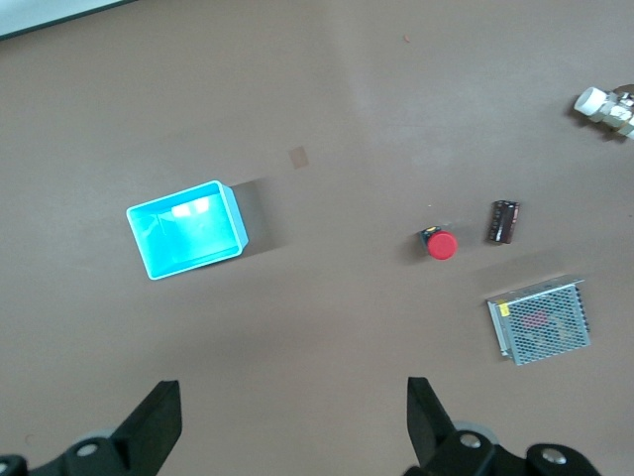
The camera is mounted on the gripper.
How far from the camera would you say the power supply @ [540, 321] is? I need it in meters. No need to be exact. Digits only.
0.56
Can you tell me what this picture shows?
A robot gripper's two black fingers reach over a grey-brown surface holding a bright blue tray, a perforated metal box and a few small parts.
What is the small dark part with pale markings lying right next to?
The part with the round red cap
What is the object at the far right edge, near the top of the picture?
A metal fitting with a white cap
